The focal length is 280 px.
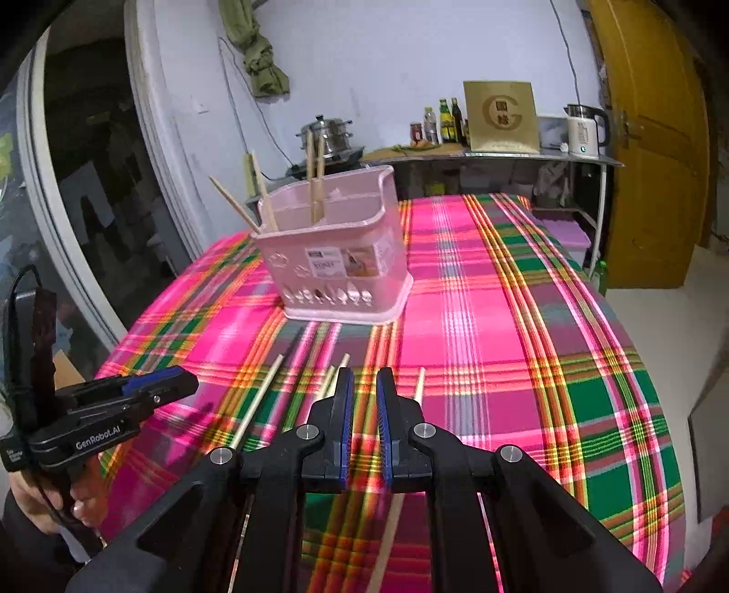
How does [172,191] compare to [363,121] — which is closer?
[172,191]

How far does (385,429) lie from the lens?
8.3 centimetres

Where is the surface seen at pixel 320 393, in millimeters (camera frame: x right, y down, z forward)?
(-36, 75, 232)

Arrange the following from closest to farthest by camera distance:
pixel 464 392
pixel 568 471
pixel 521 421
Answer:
pixel 568 471 → pixel 521 421 → pixel 464 392

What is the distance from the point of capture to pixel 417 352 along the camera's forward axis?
0.800ft

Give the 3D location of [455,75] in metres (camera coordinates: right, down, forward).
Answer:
(0.488, -1.206, 1.032)

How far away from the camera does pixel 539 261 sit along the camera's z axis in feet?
0.997

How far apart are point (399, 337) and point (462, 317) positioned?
0.066 metres

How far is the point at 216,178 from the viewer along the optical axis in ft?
3.605

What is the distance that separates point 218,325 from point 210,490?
0.348 metres

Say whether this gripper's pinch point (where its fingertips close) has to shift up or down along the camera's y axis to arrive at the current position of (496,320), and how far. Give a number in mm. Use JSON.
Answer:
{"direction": "up", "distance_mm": 22}

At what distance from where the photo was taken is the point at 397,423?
84 mm

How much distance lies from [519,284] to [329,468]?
0.957 feet

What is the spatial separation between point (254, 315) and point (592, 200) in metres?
1.537

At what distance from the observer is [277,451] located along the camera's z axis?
0.070 metres

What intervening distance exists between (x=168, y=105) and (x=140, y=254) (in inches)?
91.33

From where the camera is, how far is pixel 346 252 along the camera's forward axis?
248 millimetres

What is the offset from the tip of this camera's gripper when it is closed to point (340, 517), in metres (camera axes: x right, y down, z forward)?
(-0.015, 0.100, 0.014)

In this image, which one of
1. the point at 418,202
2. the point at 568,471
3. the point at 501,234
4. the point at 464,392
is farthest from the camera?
the point at 418,202

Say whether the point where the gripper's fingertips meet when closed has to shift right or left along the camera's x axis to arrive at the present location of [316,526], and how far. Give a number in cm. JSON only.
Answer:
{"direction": "left", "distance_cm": 3.1}

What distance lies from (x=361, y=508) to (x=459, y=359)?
14.3 centimetres

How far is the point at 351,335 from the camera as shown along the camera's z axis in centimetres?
28.2

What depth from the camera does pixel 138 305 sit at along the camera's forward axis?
222.1 centimetres

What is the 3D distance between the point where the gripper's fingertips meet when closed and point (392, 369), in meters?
0.111

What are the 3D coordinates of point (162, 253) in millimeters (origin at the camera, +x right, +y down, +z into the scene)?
(-1856, -487, 2099)

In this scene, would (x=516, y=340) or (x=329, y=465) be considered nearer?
(x=329, y=465)

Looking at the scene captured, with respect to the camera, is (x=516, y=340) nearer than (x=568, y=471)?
No
